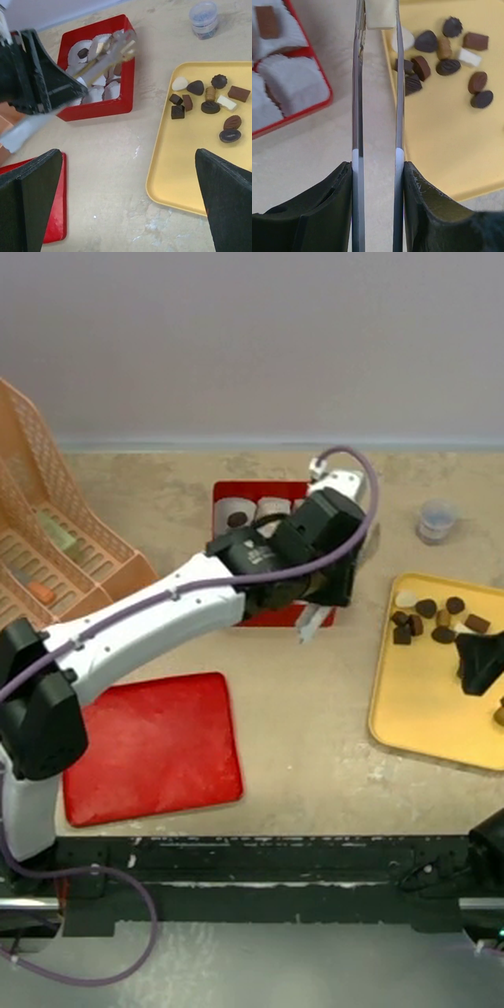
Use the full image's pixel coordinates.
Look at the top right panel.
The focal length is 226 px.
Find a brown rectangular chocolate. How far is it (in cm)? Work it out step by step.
Location: (266, 22)
Endpoints: (258, 23), (278, 20)
Size in pixels = sqrt((278 - 258)**2 + (23 - 20)**2) = 20 px
Physical size ~ 2.3 cm
Depth = focal length * physical size / size in pixels = 226 * 2.3 / 20 = 26.0 cm
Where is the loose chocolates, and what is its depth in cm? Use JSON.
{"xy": [449, 58], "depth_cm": 33.4}
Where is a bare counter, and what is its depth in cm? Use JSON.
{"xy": [338, 132], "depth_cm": 31.2}
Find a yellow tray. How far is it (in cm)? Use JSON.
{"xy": [459, 152], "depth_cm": 35.2}
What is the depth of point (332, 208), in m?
0.086
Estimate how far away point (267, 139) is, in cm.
29.2
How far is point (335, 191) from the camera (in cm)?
9.3
